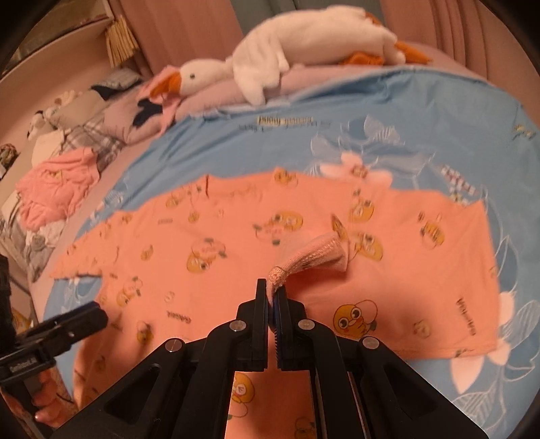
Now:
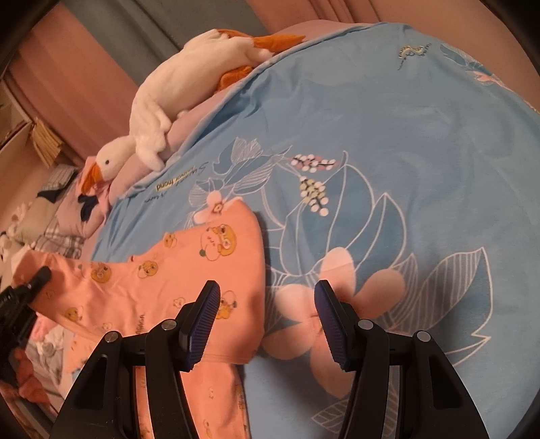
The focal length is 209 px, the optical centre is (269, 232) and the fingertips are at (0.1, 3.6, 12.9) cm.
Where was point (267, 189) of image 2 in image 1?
[420, 181]
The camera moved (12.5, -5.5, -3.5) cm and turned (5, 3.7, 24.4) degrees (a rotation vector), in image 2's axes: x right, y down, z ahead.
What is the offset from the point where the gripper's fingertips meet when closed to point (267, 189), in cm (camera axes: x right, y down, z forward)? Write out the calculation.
Match in image 1: (420, 181)
Lens distortion: too large to triangulate
Depth by eye ≈ 23.9 cm
Right of the camera = (x − centre x) × depth / focal length = (267 − 269) × 23.9 / 209 = -0.2 cm
Down from the camera = (y − centre y) × depth / focal length = (189 − 232) × 23.9 / 209 = -4.9 cm
From the fingertips = (right, down, depth) − fingertips = (-0.2, -4.9, 23.9) − (0.1, 3.6, 12.9) = (-0.3, -8.5, 11.0) cm
If I closed now, would that point be between the fingertips? no
